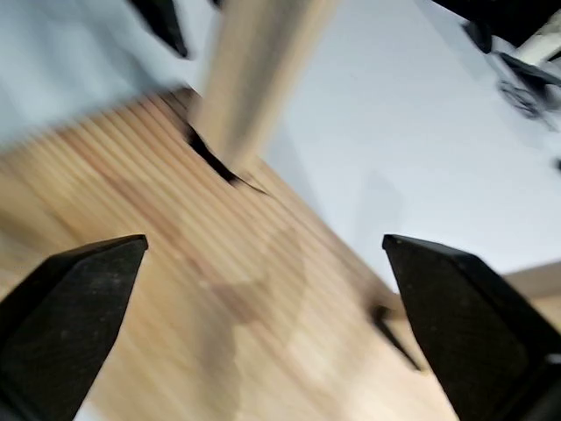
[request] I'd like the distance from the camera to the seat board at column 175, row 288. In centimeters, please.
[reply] 13.7 centimeters
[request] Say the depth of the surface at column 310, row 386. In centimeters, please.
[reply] 13.8 centimeters
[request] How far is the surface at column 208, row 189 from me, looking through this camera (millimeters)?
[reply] 168 millimeters
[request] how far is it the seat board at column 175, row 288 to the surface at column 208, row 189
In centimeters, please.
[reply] 6.4 centimeters
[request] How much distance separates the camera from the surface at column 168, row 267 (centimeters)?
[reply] 14.0 centimeters
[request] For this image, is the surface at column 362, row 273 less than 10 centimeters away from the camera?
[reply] no
